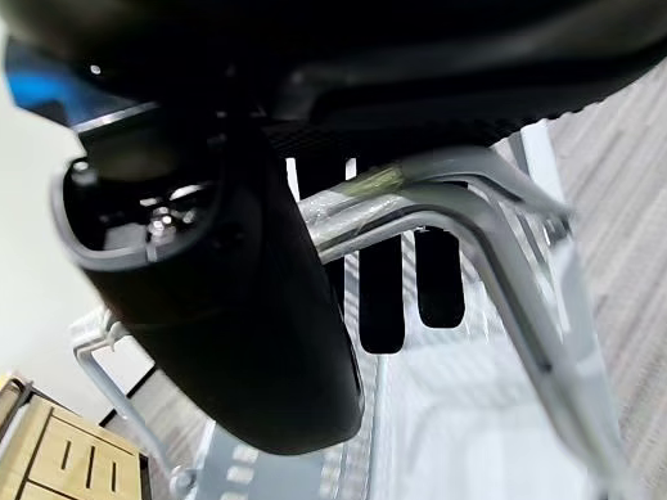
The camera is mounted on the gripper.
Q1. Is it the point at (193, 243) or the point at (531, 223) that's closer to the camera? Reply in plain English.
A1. The point at (193, 243) is closer.

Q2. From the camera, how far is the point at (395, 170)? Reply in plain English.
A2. Estimated at 7.5 centimetres.

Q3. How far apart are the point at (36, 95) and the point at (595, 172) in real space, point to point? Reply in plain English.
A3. roughly 137.3 centimetres

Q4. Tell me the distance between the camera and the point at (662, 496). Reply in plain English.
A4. That's 51.4 centimetres.

